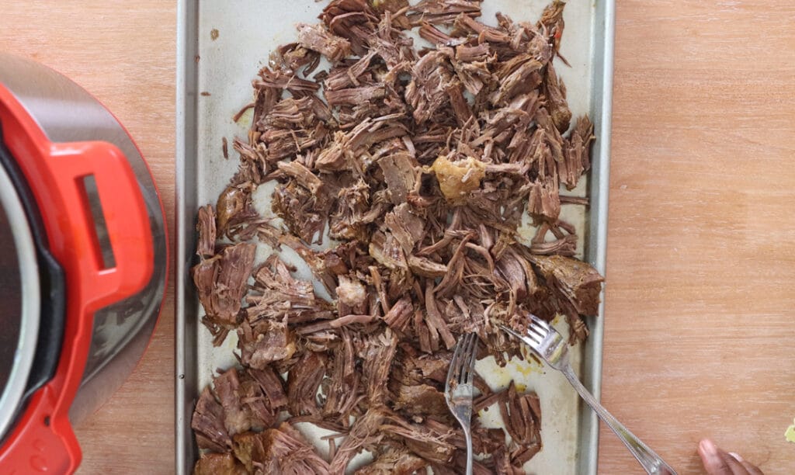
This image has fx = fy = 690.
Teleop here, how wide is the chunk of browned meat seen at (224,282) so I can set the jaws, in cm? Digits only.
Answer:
4.4
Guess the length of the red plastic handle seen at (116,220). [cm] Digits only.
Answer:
9.8
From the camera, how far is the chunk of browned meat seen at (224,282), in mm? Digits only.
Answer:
546
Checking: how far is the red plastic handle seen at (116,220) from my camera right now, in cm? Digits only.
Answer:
42.9
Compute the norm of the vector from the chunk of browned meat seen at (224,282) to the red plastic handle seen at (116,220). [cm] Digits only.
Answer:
13.1
